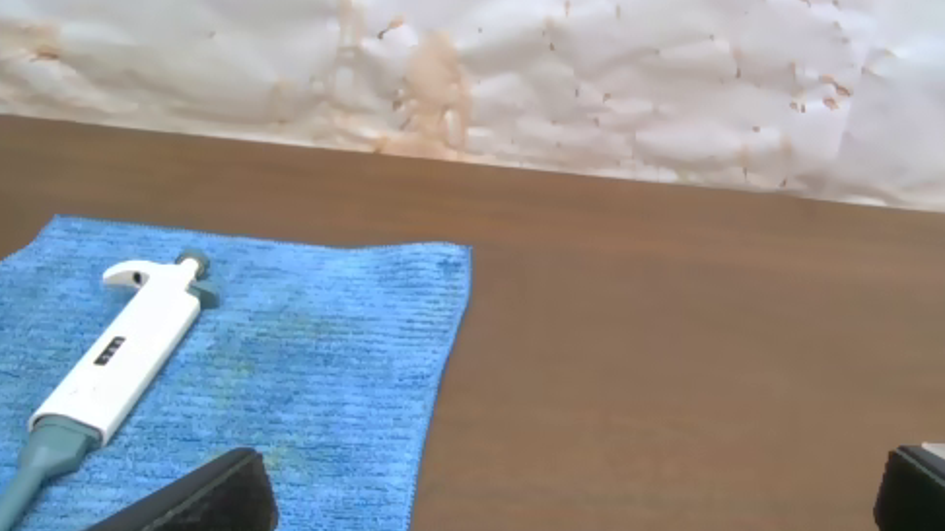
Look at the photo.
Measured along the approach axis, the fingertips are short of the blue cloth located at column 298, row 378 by 19 centimeters.
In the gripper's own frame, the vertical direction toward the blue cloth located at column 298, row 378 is down.
